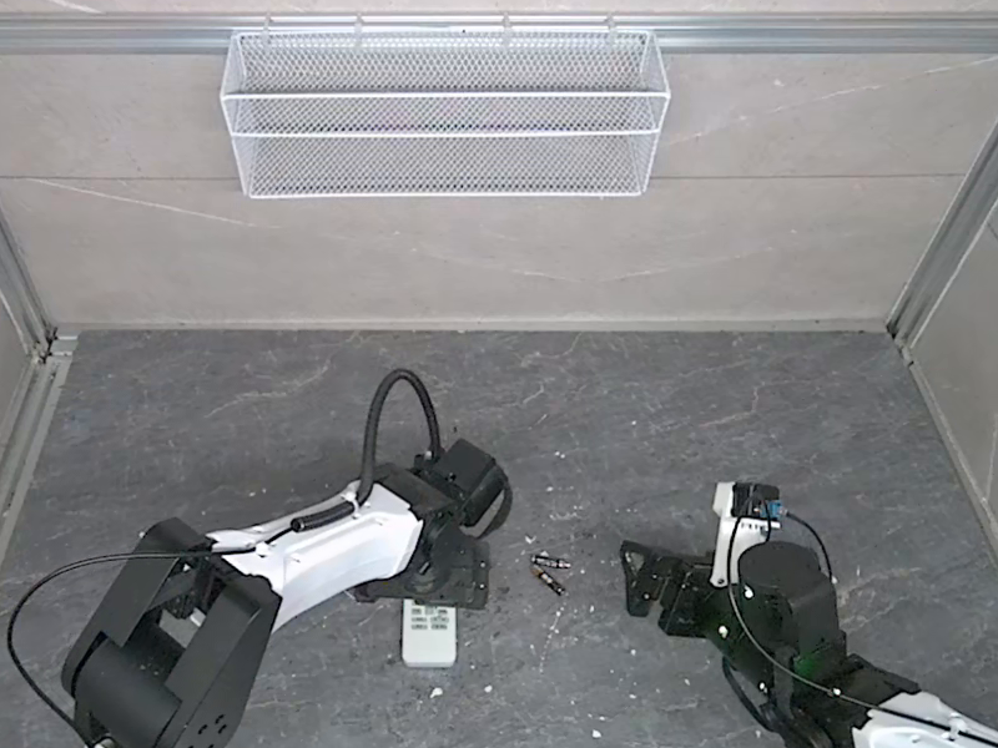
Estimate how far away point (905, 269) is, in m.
1.201
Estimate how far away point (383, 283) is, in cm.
121.9
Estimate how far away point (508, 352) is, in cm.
121.0
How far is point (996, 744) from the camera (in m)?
0.550
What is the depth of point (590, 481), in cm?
107.5
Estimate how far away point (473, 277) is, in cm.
120.7
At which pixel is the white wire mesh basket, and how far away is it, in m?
(367, 130), 0.896 m
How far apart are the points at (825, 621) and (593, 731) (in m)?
0.302
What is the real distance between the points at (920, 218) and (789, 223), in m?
0.163
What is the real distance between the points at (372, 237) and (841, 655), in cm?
73.5
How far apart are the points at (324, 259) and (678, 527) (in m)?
0.550
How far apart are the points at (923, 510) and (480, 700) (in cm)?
56.9
